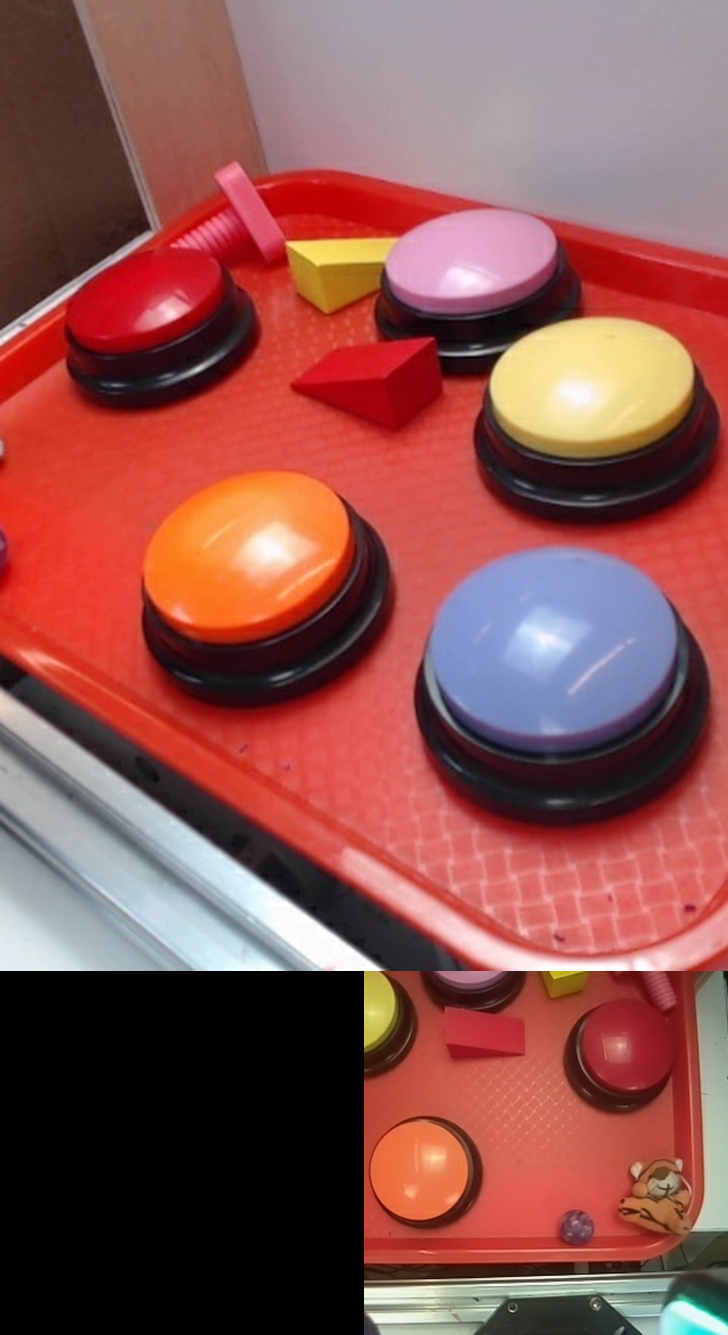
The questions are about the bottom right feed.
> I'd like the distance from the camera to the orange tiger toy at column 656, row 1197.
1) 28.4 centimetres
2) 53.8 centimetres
1
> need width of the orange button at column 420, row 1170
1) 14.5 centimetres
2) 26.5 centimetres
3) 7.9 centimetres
3
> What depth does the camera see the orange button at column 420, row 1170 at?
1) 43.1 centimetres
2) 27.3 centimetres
2
